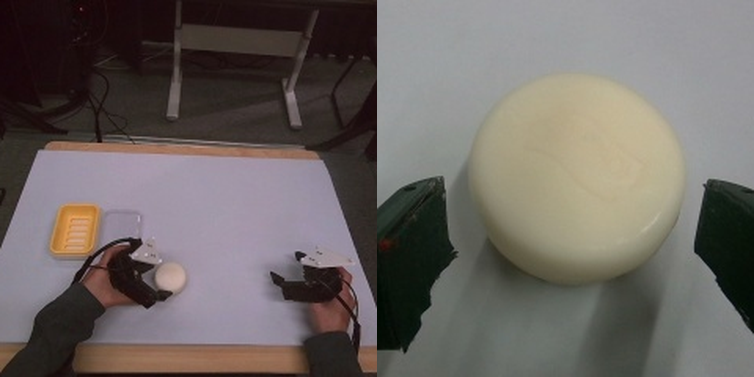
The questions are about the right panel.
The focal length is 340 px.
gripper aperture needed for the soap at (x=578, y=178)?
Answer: roughly 0.062 metres
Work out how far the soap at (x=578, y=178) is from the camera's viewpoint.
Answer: It's roughly 0.095 metres from the lens.
